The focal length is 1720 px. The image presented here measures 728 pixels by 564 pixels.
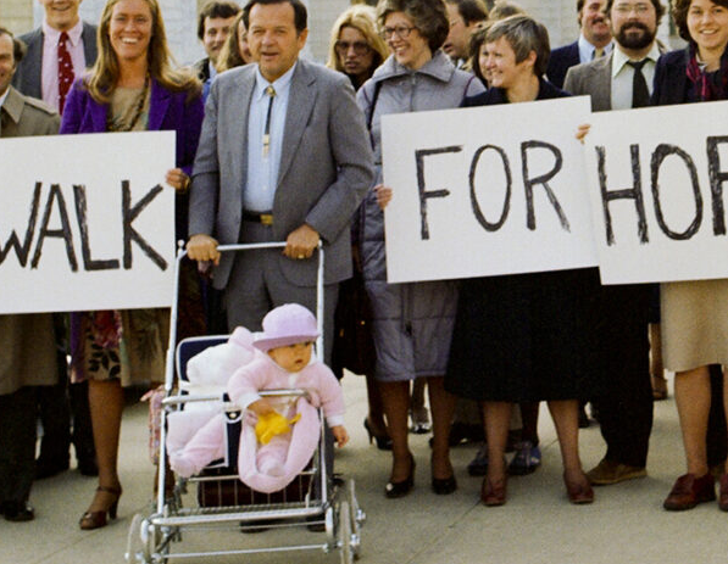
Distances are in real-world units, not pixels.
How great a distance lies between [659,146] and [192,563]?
2478 mm

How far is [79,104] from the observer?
720cm

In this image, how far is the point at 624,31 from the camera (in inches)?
304

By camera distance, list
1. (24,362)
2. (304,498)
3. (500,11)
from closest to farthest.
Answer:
1. (304,498)
2. (24,362)
3. (500,11)

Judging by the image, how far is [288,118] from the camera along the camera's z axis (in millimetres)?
6918

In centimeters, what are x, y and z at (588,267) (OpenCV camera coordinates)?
(94, -6, 722)

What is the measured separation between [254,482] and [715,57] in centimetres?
269

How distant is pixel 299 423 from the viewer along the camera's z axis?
597 cm

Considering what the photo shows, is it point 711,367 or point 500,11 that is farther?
point 500,11

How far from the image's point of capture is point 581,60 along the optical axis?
963 centimetres

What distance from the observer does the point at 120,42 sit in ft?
23.2

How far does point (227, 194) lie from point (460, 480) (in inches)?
70.2

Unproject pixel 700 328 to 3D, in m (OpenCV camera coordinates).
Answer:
(1.36, 0.19, 6.99)

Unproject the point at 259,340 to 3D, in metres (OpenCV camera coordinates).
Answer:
(-0.37, 0.20, 6.00)

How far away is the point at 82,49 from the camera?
8.56 m

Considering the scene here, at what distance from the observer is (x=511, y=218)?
7.16 meters

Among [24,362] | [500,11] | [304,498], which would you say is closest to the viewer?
[304,498]

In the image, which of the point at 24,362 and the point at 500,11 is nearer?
the point at 24,362

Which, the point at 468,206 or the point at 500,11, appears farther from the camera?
the point at 500,11

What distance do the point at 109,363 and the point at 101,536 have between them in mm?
705

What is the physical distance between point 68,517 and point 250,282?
134 centimetres

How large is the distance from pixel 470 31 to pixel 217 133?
2.68m

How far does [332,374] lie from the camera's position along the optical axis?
614cm
